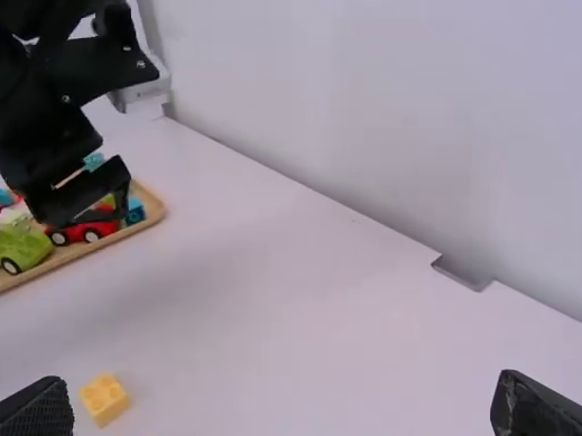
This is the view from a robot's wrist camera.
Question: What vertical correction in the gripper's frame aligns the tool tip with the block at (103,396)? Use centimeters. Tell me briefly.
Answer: The gripper should go 22 cm down.

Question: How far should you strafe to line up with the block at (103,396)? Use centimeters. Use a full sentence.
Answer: The side offset from the fingertips to the block at (103,396) works out to 15 cm to the left.

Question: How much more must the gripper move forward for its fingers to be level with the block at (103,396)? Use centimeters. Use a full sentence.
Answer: The forward offset of the block at (103,396) from the gripper's fingertips along the approach axis is 21 cm.

